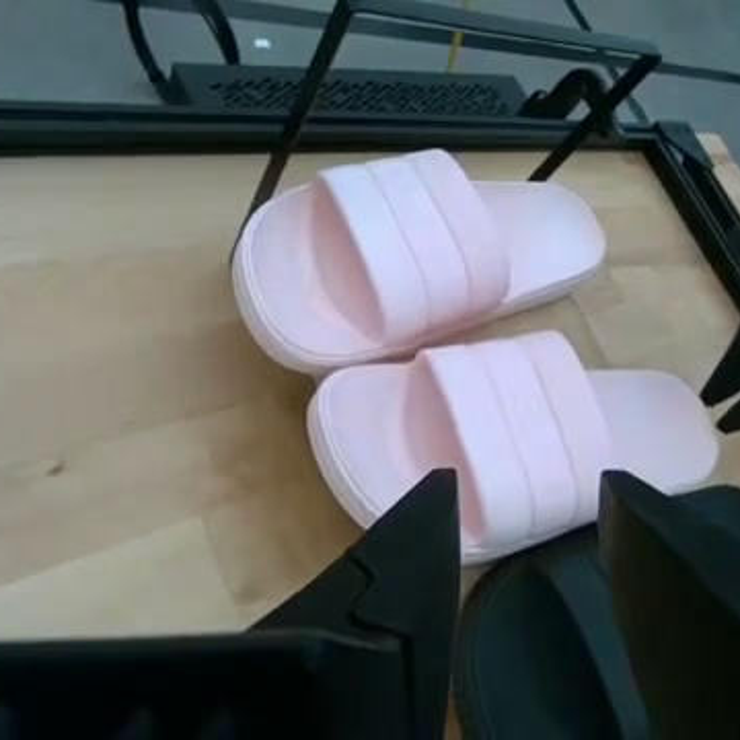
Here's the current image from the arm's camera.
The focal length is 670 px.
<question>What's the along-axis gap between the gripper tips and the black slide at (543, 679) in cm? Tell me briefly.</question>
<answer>Around 12.4 centimetres forward.</answer>
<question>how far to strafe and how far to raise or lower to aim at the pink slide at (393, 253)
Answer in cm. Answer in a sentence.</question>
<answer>The offset is 4.6 centimetres to the left and 0.4 centimetres up.</answer>
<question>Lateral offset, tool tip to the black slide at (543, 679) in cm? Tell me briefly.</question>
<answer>Probably 2.1 centimetres to the right.</answer>
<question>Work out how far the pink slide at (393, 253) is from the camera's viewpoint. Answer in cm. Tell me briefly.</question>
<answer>30.6 centimetres or so.</answer>
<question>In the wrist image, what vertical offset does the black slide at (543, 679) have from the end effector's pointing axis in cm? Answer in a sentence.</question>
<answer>Offset is 16.1 centimetres down.</answer>
